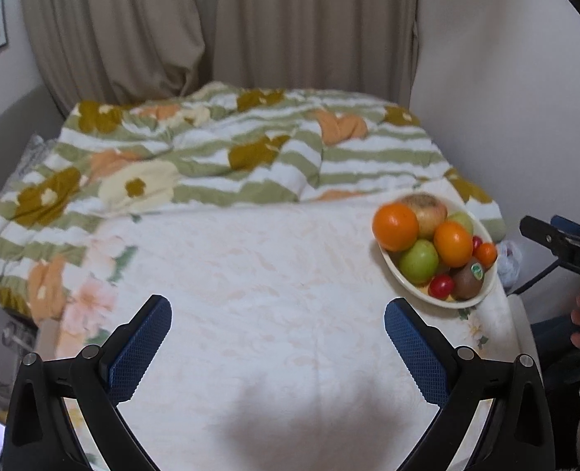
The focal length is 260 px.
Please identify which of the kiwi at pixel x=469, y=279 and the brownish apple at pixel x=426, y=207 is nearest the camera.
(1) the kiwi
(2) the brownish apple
(1)
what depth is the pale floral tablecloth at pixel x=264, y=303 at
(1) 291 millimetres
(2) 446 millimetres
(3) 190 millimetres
(1)
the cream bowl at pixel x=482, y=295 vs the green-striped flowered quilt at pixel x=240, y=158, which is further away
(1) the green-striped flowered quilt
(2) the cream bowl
(1)
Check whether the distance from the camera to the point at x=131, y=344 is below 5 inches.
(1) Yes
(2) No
(1)
